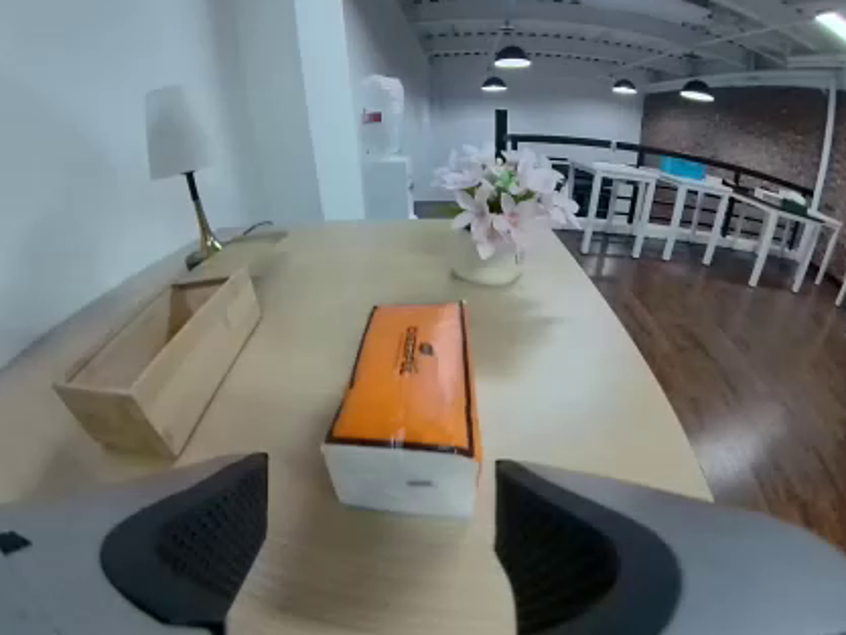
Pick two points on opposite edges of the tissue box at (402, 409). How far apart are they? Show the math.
Actual size ≈ 8.1 cm
Edges: (337, 409), (475, 409)
Size in pixels = 475 - 337 = 138 px
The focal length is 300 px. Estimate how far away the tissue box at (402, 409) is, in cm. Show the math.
Depth = focal length * actual size / size in pixels = 300 * 8.1 / 138 = 17.6 cm
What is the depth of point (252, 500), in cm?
7.6
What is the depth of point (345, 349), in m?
0.34
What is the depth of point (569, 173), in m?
2.60
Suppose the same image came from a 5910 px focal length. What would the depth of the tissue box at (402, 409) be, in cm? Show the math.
Depth = focal length * actual size / size in pixels = 5910 * 8.1 / 138 = 346.9 cm
